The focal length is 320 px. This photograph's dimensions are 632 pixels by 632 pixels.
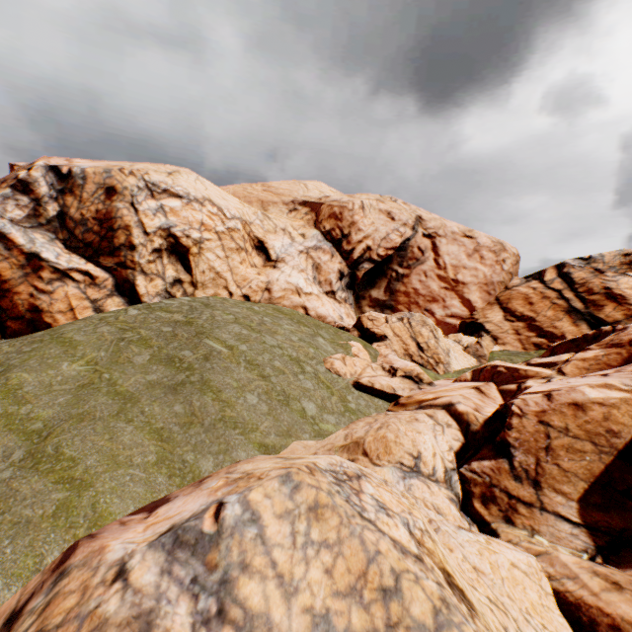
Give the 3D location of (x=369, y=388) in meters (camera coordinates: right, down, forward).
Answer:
(3.37, 4.54, 19.77)

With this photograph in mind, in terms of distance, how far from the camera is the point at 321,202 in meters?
40.7

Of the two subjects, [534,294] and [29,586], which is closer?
[29,586]

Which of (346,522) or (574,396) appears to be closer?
(346,522)

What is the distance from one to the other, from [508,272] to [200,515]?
4670cm

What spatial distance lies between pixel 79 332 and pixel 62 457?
10.7 m

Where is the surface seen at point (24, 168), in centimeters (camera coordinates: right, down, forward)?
(-2327, -1177, 2520)

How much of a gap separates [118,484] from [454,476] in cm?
1176

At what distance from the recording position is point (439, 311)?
3984 centimetres

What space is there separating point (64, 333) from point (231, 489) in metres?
19.8

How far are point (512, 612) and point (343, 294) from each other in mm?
32540

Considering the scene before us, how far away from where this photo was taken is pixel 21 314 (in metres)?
21.9

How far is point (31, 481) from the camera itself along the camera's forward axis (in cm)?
989

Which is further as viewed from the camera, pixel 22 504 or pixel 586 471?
pixel 586 471

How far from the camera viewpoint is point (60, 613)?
9.75ft

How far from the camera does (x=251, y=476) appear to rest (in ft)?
16.8

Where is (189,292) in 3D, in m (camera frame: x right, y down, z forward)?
(-10.87, -1.99, 27.08)

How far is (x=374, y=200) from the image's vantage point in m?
41.2

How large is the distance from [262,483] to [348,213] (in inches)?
1458

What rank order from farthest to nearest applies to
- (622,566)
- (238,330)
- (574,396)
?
1. (238,330)
2. (574,396)
3. (622,566)

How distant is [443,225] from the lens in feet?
137

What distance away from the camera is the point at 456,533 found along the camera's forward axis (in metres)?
8.28

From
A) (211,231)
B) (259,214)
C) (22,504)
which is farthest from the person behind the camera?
(259,214)
